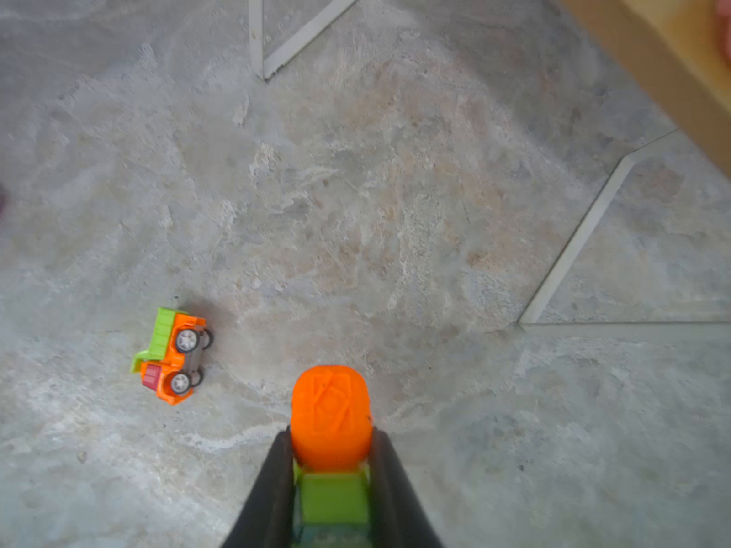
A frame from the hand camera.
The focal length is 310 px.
I want the depth gap: how far behind the point at (42, 503) is the point at (342, 68)? Give it in centimetres. Return JSON. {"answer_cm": 9.8}
I want the depth gap: how far behind the point at (120, 419) is the point at (335, 137)? Give it in centimetres. Return JSON. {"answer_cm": 7.0}
What's the z-distance of the point at (143, 126) from the camera? Give it in centimetres. Return JSON. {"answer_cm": 20.1}
How far back from the lens is the point at (414, 348)? Give it in centimetres. Return JSON. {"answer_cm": 23.8}
How far is the point at (440, 302) from me, looking through this camera? Give it in centimetres. Return JSON. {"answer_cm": 25.0}
